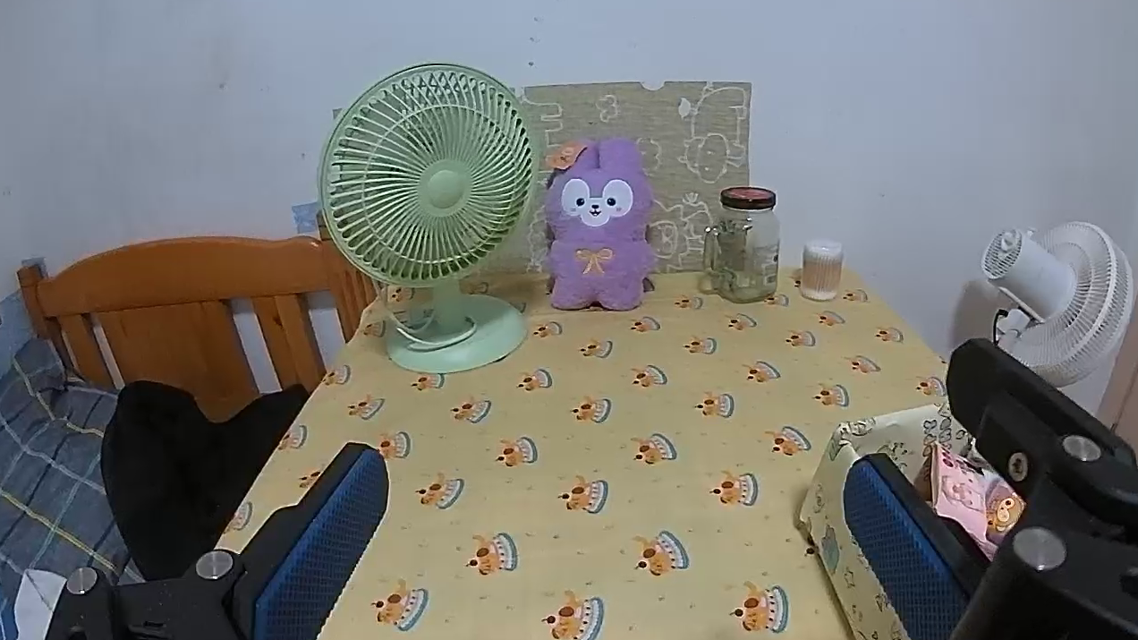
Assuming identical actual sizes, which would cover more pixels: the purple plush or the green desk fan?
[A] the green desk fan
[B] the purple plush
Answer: A
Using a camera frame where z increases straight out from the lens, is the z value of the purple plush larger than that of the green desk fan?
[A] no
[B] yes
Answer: B
